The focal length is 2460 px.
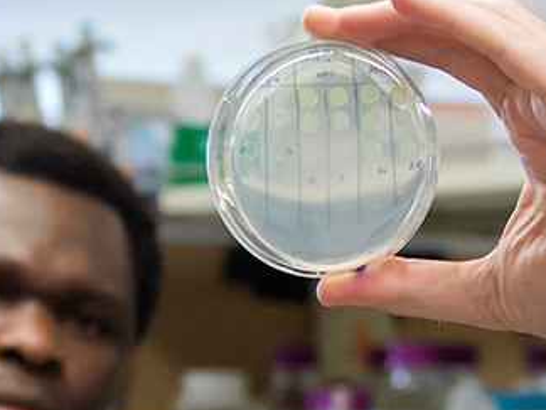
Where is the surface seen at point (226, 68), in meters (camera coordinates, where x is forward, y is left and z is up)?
(11.75, 0.21, 0.65)

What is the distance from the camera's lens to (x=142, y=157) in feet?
9.78

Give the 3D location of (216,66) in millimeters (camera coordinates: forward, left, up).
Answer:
(12036, 266, 670)

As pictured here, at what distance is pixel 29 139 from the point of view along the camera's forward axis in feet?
7.80

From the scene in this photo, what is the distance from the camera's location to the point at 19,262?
2.27 metres

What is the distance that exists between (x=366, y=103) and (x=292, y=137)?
34 mm

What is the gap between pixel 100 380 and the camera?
7.56ft

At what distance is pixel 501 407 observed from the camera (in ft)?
8.03

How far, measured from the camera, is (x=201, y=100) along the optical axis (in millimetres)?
3103

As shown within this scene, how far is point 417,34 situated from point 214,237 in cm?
226

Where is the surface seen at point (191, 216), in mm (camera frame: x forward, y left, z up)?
(2878, 93, -14)

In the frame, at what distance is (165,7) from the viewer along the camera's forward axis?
10200 millimetres

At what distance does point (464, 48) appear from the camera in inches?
36.0

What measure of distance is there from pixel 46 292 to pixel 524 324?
4.55 ft

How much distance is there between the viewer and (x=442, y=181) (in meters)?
2.47
